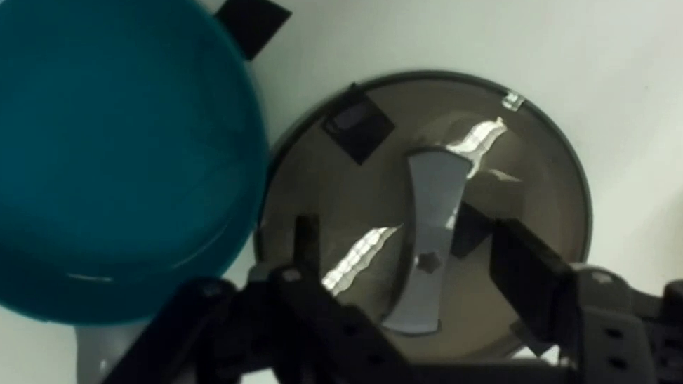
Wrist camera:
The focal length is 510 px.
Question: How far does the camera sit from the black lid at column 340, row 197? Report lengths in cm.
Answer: 17.3 centimeters

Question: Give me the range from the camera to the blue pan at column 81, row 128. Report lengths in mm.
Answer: 163 millimeters

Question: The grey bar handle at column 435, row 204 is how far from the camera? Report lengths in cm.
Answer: 17.3 centimeters

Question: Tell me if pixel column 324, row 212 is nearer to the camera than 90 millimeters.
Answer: no

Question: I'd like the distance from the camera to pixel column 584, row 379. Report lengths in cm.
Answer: 8.4 centimeters

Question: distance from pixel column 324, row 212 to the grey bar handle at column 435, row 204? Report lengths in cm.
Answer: 3.7 centimeters

